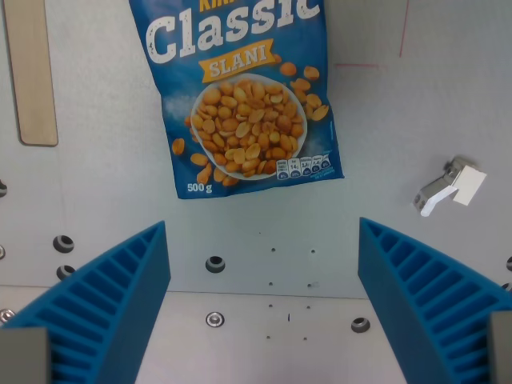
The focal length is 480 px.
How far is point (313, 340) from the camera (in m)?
0.622
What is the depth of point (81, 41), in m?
0.455
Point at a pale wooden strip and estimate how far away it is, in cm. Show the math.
Position in the image: (30, 71)
Edges: (11, 75), (51, 71)
Span in the image = √((51 − 11)² + (75 − 71)²) = 40 px
True span ≈ 3.9 cm
Depth = focal length × true span ÷ span in the image = 480 × 3.9 ÷ 40 = 46.8 cm
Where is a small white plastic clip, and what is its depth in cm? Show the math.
Position in the image: (450, 186)
Edges: (424, 216), (475, 165)
Span in the image = √((475 − 424)² + (216 − 165)²) = 72 px
True span ≈ 7.3 cm
Depth = focal length × true span ÷ span in the image = 480 × 7.3 ÷ 72 = 48.7 cm
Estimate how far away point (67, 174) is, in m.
0.515
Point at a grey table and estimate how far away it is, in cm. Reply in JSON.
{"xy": [264, 240], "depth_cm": 55.5}
